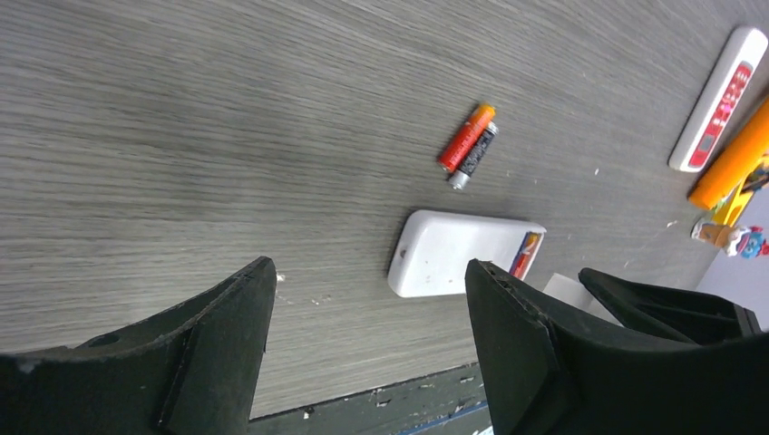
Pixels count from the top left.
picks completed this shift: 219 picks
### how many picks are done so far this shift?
219 picks are done so far this shift.

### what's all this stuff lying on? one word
Table

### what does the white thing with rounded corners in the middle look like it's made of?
It looks like smooth, hard plastic.

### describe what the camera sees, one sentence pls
Black gripper fingers are over a grey wood-grain table with two loose batteries, a white device with a battery showing at one end, and a few colorful items at the right edge.

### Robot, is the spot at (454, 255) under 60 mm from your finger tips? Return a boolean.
false

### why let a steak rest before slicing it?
So it keeps its juices

